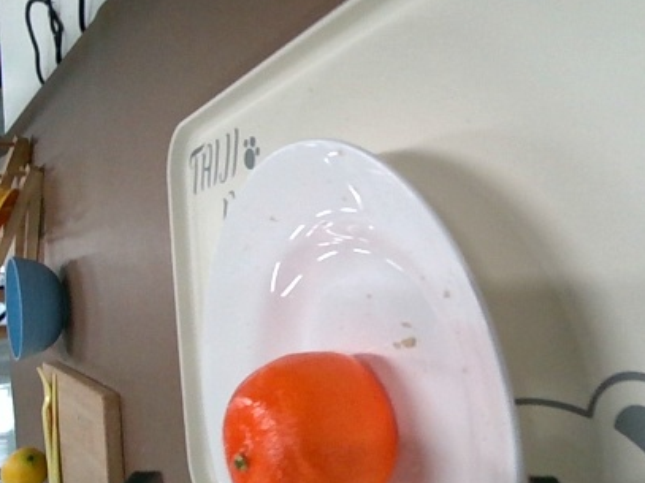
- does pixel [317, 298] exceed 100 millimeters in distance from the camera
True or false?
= true
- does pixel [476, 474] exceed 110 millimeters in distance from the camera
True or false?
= true
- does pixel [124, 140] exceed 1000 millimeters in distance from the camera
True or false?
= false
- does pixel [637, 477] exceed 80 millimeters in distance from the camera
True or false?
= true
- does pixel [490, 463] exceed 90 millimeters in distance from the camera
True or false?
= true
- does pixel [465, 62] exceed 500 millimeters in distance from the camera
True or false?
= false
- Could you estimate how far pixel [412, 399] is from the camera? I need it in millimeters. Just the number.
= 231
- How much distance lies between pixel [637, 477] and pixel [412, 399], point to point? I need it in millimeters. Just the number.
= 89
